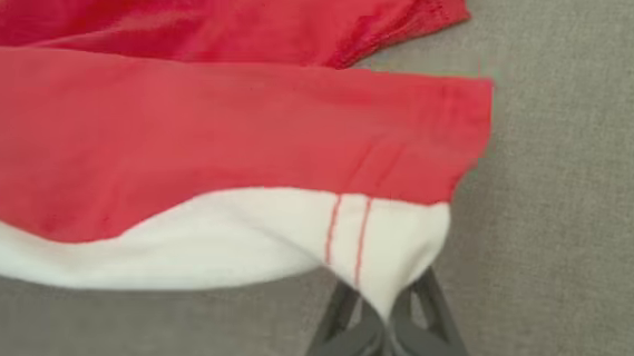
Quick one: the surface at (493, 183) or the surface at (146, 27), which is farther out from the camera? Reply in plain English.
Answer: Comparing how far the surface at (146, 27) and the surface at (493, 183) are from the camera, the farther is the surface at (146, 27).
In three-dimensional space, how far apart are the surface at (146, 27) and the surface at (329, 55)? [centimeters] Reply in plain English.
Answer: As the crow flies, the surface at (146, 27) to the surface at (329, 55) is 8.9 centimetres.
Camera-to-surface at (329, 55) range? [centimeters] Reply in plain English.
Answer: From the viewpoint of this photo, the surface at (329, 55) is 25.8 centimetres away.
